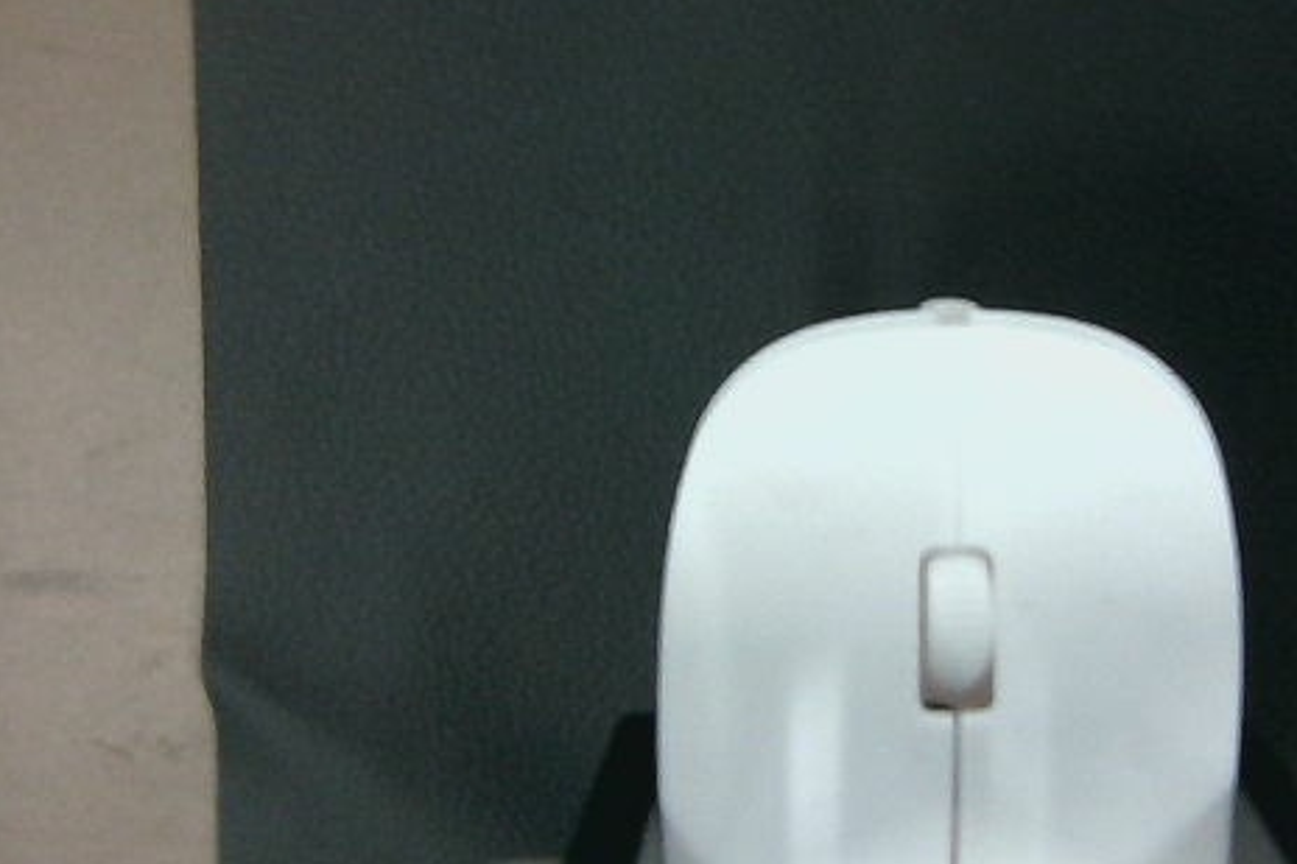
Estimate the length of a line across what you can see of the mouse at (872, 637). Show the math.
Real span ≈ 5.8 cm
Opposite edges: (661, 637), (1239, 637)
Apparent span = 1239 − 661 = 578 px
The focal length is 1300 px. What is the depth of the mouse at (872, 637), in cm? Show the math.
Depth = focal length × real span / apparent span = 1300 × 5.8 / 578 = 13.0 cm
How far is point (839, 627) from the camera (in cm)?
12.8
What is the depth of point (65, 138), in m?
0.16
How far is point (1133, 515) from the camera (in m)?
0.13
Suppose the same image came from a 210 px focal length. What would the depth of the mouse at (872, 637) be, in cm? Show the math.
Depth = focal length × real span / apparent span = 210 × 5.8 / 578 = 2.1 cm
